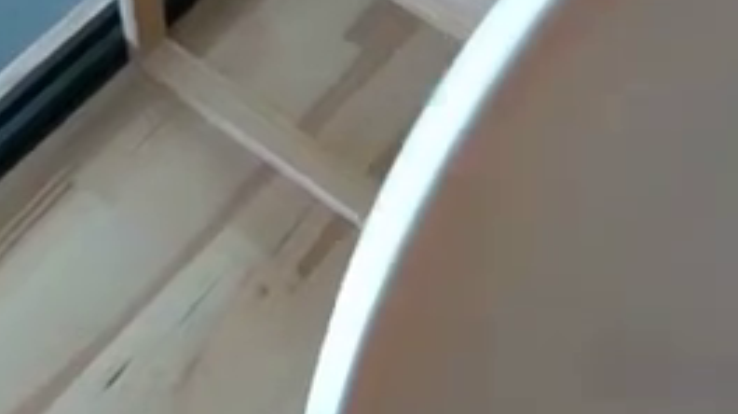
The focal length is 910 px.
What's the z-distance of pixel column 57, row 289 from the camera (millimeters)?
384mm
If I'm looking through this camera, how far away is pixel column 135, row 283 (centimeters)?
39.1cm
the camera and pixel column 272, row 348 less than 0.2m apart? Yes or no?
No
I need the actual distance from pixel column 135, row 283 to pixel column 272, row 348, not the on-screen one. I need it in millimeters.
68mm
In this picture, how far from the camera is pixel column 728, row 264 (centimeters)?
12.7cm
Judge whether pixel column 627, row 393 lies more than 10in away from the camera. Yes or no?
No
